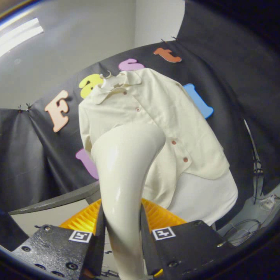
The distance between the camera and the spot at pixel (74, 106) comes out to 0.781m.
In this image, the depth of the cream garment steamer at pixel (123, 171) is roughly 0.110m.
The camera is separated from the button placket at pixel (174, 143) by 0.401m.
Of the two, the cream button-front shirt at pixel (182, 128) and the spot at pixel (142, 175), the one nearest the camera is the spot at pixel (142, 175).
In camera coordinates, the spot at pixel (107, 190) has a depth of 0.106m.
The nearer to the camera, of the spot at pixel (188, 93) and the spot at pixel (40, 170), is the spot at pixel (40, 170).
Of the spot at pixel (170, 150) and the spot at pixel (51, 104), the one nearer the lens is the spot at pixel (170, 150).
